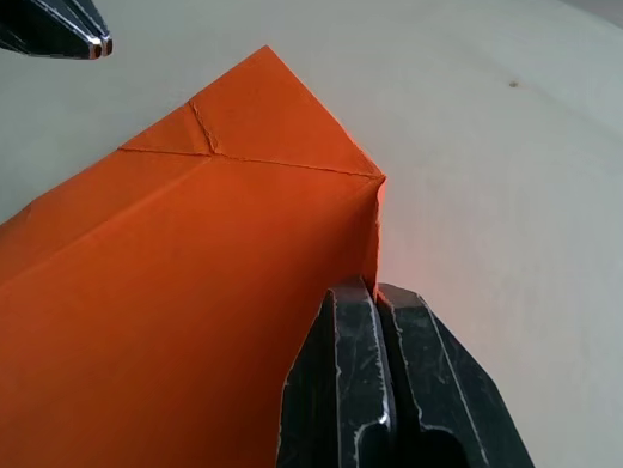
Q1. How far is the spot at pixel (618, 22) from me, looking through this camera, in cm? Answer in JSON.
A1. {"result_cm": 20.3}

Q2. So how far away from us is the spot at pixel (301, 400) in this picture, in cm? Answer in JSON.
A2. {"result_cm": 6.2}

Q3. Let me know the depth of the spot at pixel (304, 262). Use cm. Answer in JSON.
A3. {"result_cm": 11.9}

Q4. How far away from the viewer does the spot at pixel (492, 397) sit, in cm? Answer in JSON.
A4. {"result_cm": 6.2}

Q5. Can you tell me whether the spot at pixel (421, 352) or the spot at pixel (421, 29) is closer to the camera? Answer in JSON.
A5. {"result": "spot at pixel (421, 352)"}

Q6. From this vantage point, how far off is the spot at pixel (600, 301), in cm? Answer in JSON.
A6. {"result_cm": 13.1}

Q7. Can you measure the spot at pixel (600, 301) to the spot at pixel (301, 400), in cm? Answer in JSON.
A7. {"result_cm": 11.0}

